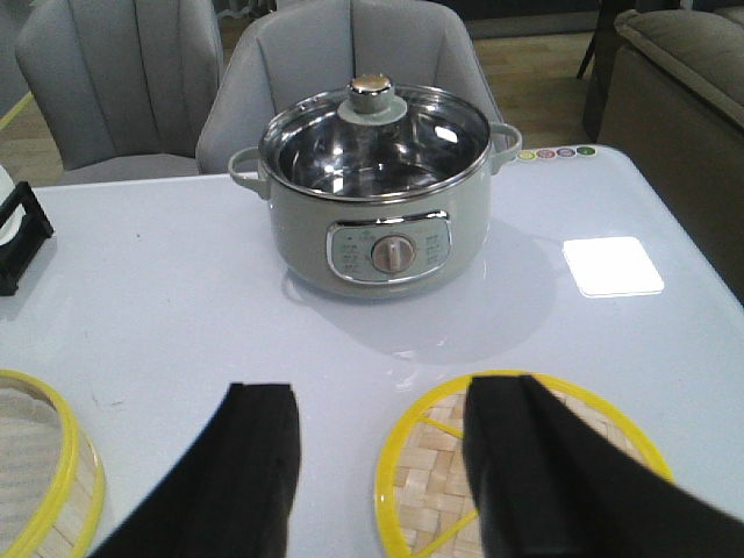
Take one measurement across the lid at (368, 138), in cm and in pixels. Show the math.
Physical size ≈ 23.3 cm
Opposite edges: (263, 138), (489, 138)
Size in the image = 489 − 263 = 226 px
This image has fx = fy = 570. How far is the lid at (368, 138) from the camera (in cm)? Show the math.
Depth = focal length × physical size / size in the image = 570 × 23.3 / 226 = 58.8 cm
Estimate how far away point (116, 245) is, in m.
0.711
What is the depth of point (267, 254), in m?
0.683
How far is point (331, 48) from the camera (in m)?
0.920
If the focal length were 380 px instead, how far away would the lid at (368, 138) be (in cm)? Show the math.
Depth = focal length × physical size / size in the image = 380 × 23.3 / 226 = 39.2 cm
